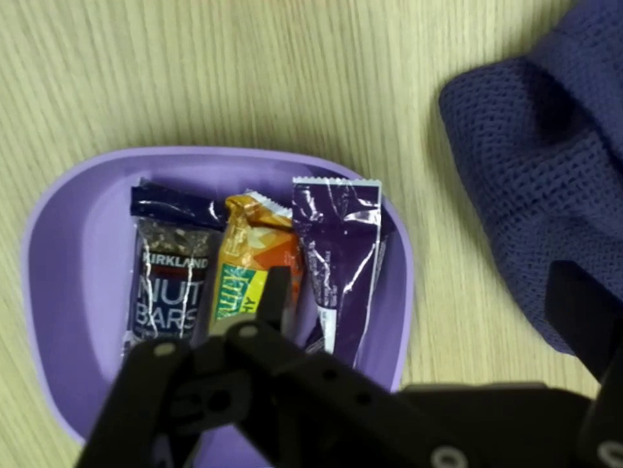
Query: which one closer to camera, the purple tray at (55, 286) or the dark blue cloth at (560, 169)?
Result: Closer: the dark blue cloth
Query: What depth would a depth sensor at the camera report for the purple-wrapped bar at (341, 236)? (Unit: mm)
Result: Somewhere near 215 mm.
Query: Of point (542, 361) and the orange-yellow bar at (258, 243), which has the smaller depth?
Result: Closer: the orange-yellow bar at (258, 243)
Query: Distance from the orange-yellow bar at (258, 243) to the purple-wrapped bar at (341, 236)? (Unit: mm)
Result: My estimate is 39 mm.
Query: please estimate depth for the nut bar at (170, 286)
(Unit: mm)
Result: Looks like 230 mm.
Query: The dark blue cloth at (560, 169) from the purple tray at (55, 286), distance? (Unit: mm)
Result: That's roughly 236 mm.
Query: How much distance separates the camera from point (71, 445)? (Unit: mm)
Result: 297 mm, roughly.
